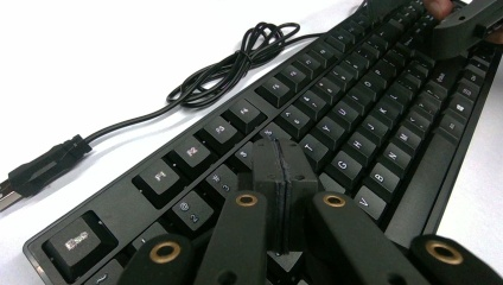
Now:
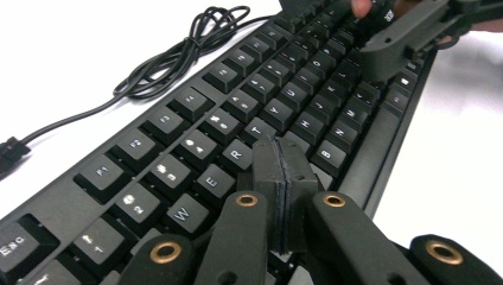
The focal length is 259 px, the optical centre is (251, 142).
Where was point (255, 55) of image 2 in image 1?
[307, 71]
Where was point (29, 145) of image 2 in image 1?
[91, 144]
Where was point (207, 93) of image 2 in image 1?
[259, 106]
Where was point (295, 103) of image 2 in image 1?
[347, 123]
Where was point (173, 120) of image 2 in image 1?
[228, 131]
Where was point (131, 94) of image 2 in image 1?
[184, 102]
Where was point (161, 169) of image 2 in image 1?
[216, 178]
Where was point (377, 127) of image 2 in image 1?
[432, 154]
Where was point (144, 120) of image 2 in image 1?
[199, 128]
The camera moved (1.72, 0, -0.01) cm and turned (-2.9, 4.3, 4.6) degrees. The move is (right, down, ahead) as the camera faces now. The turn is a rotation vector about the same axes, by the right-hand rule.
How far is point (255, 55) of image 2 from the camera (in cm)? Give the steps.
Same point in image 1: (307, 71)
Lens distortion: small
Corrected for the turn = (307, 71) rotated by (2.9, -4.3, -4.6) degrees = (281, 54)
Disparity in x = 281 - 255 = 26 px
Pixels from centre = 281 - 251 = 30 px
Depth = (focal length * move right - pixels from centre * move ahead) / disparity = (259 * 1.72 - 30 * (-0.01)) / 26 = (445.48 - (-0.3)) / 26 = 445.78 / 26 = 17.1 cm
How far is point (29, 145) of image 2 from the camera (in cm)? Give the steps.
Same point in image 1: (91, 144)
Lens distortion: small
Corrected for the turn = (91, 144) rotated by (2.9, -4.3, -4.6) degrees = (63, 145)
Disparity in x = 63 - 29 = 34 px
Pixels from centre = 63 - 251 = -188 px
Depth = (focal length * move right - pixels from centre * move ahead) / disparity = (259 * 1.72 - (-188) * (-0.01)) / 34 = (445.48 - 1.88) / 34 = 443.6 / 34 = 13.0 cm
